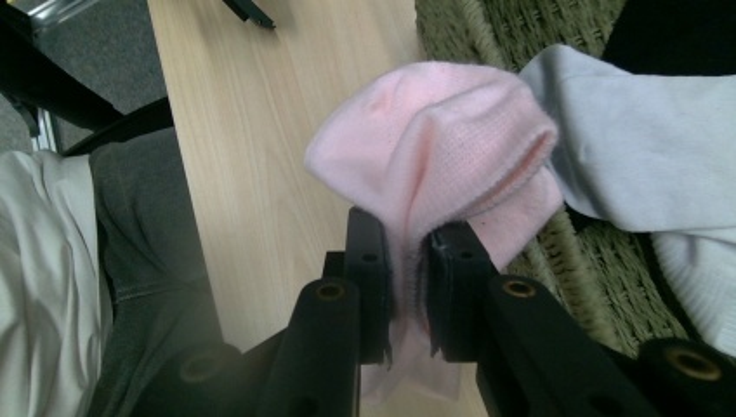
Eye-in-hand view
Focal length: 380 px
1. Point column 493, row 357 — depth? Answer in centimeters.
Around 7.1 centimeters.
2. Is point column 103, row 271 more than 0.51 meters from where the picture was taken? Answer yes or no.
No.
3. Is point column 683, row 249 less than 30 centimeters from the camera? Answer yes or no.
Yes.
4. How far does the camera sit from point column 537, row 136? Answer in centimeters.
Around 9.4 centimeters.
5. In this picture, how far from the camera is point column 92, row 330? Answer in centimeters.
Around 33.9 centimeters.
